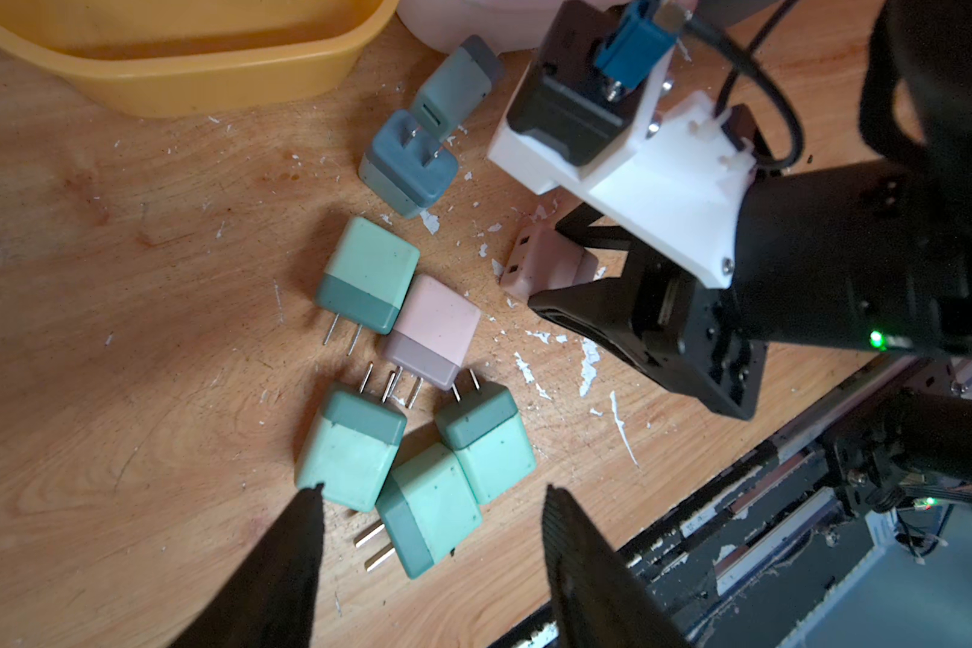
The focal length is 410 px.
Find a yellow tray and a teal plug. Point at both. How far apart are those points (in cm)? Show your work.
Yellow tray: at (183, 21), depth: about 20.2 cm
Teal plug: at (480, 423), depth: about 21.1 cm
Difference in the image plane: about 24.2 cm
Depth difference = 21.1 - 20.2 = 0.9 cm
Distance = sqrt(difference in the image plane^2 + depth difference^2) = sqrt(24.2^2 + 0.9^2) = 24.2 cm
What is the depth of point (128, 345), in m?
0.19
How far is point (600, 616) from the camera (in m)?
0.06
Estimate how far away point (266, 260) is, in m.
0.21
